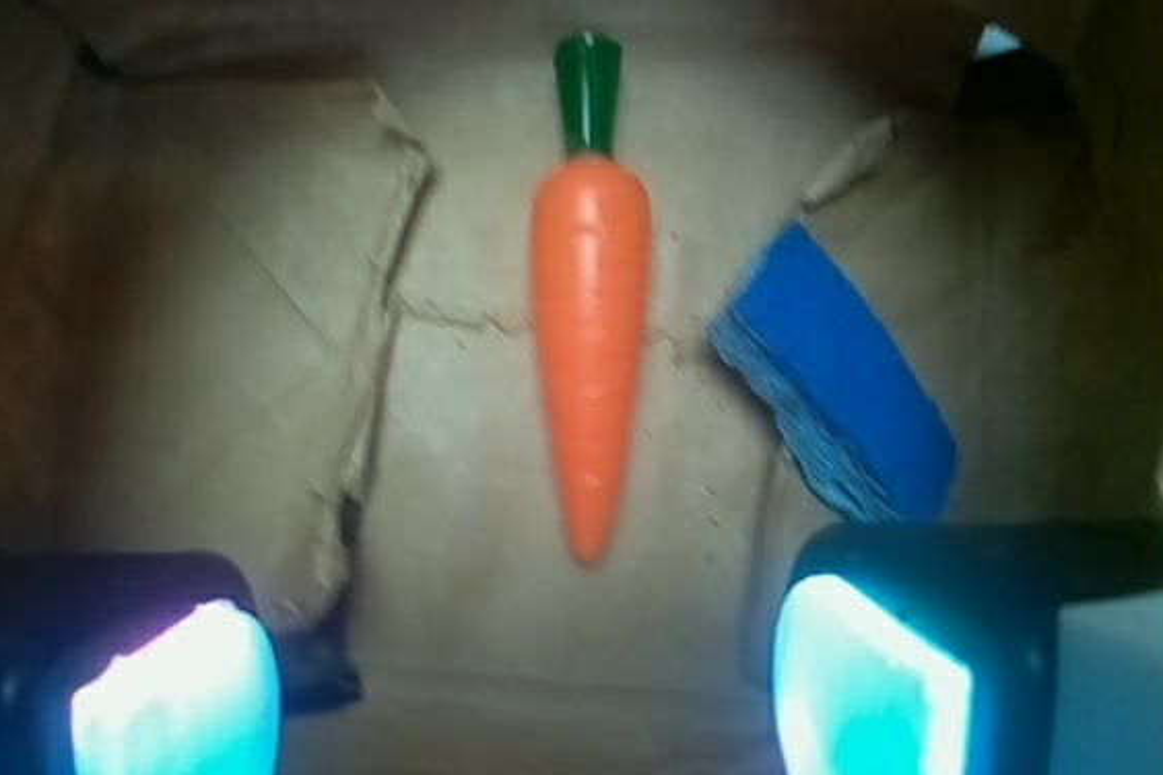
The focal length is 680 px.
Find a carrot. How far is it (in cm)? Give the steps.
Position in the image: (590, 324)
Edge pixels: (591, 31), (591, 563)
Size in the image = 563 - 31 = 532 px
True size: about 13.0 cm
Distance from the camera = focal length * true size / size in the image = 680 * 13.0 / 532 = 16.6 cm
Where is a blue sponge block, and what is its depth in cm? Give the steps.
Position in the image: (842, 376)
Edge pixels: (778, 429), (897, 347)
Size in the image = sqrt((897 - 778)^2 + (429 - 347)^2) = 145 px
True size: about 3.2 cm
Distance from the camera = focal length * true size / size in the image = 680 * 3.2 / 145 = 15.0 cm
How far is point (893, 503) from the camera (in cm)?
14.7
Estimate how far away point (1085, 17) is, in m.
0.104
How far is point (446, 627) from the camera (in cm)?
17.1
